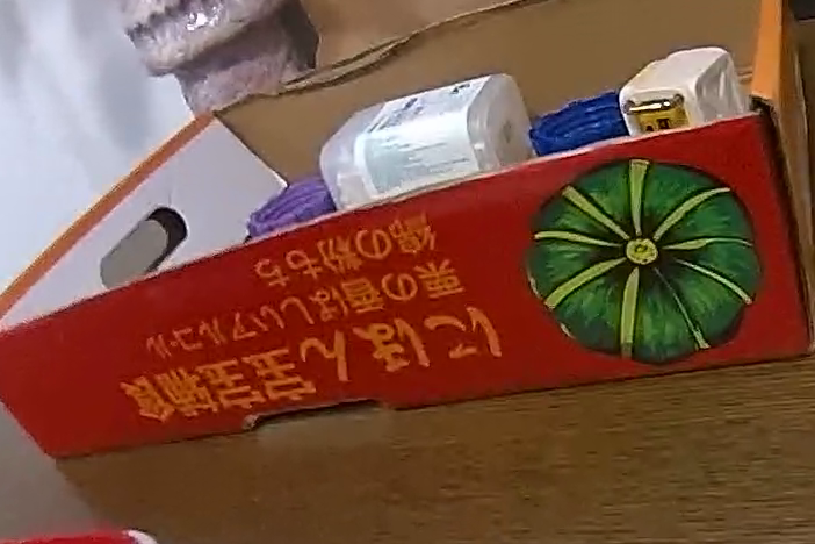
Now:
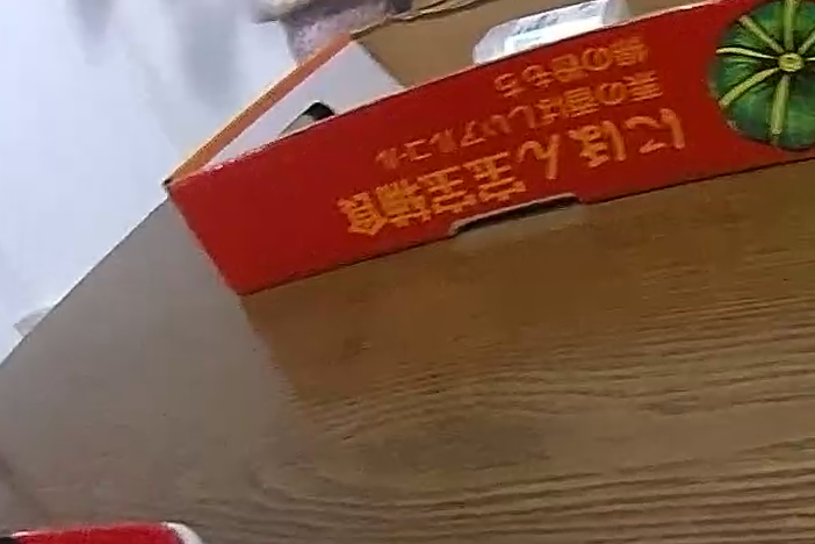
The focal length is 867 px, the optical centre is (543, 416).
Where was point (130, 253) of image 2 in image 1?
hidden
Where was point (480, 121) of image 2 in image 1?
[248, 312]
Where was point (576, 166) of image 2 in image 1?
[371, 369]
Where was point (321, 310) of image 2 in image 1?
[107, 515]
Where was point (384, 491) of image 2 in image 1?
out of view
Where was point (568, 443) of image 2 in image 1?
out of view
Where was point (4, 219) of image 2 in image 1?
out of view
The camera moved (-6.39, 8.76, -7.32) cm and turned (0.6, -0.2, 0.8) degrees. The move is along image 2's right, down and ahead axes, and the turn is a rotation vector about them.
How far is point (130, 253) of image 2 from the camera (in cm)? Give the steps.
In image 1: hidden, so can't triangulate
Depth by eye ~ 60.0 cm
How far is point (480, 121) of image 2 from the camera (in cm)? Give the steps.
In image 1: (248, 312)
Lens distortion: too large to triangulate
Depth by eye ~ 32.4 cm
